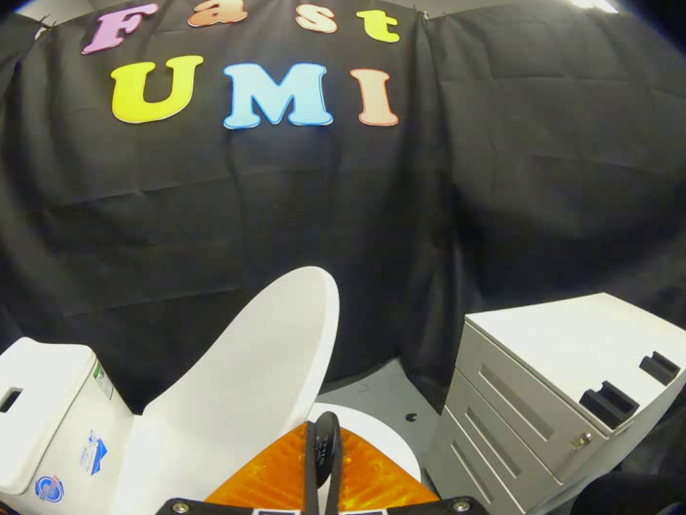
[request] How far does the black cloth wall near (204, 223) lie from the point of view of this shot, in inches? Answer in a sentence.
[reply] Its depth is about 37.3 in.
[request] I need to know which of the surface at (340, 138) and the toilet tank near (89, 436) is farther from the camera. Tell me briefly.
[reply] The surface at (340, 138), I'd say.
[request] Tell me the distance between the grey floor near (378, 383) and the white drawer cabinet near (551, 397). I need it in inches. Tell me briefly.
[reply] Around 39.9 in, point to point.
[request] Could you work out the distance between the black cloth wall near (204, 223) and the toilet tank near (89, 436), in inches? Answer in a sentence.
[reply] I'd say 31.7 in.
[request] Distance, the surface at (260, 262) to the surface at (495, 260), in inches? Tell me briefly.
[reply] Close to 32.8 in.
[request] In this picture, how far from the camera is the white drawer cabinet near (551, 397), in inches? Answer in a sentence.
[reply] The white drawer cabinet near (551, 397) sits about 12.3 in away.
[request] Given 80 in, is the grey floor near (378, 383) nearer the camera than that?
[reply] Yep.
